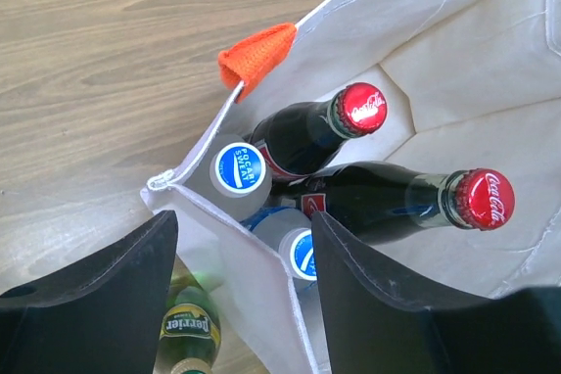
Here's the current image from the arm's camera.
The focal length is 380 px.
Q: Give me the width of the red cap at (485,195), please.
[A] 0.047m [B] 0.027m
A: B
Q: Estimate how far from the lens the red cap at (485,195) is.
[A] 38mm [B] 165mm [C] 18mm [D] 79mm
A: B
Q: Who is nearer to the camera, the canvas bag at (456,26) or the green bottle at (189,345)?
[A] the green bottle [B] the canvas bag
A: A
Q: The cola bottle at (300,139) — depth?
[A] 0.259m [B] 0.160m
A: A
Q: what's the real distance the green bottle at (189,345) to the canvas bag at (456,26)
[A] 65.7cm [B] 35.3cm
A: B
